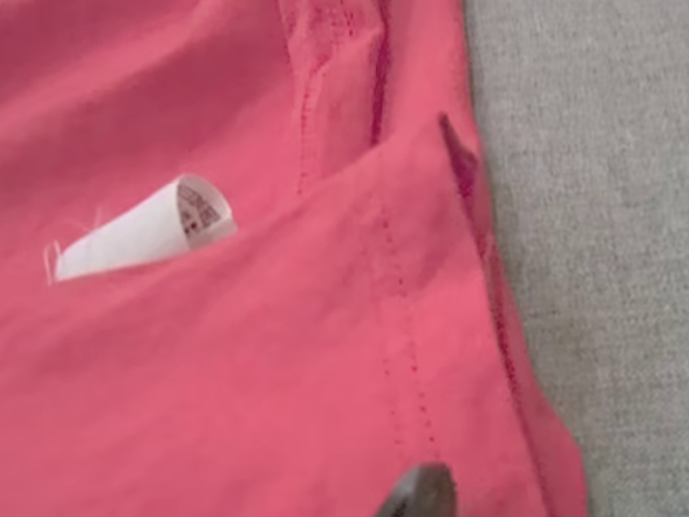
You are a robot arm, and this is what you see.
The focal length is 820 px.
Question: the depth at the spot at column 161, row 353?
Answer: 15.4 cm

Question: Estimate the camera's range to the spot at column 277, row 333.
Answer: 14.5 cm

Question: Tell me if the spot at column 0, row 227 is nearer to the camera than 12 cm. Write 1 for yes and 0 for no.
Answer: 0

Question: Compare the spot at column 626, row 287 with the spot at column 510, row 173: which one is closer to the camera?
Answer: the spot at column 626, row 287

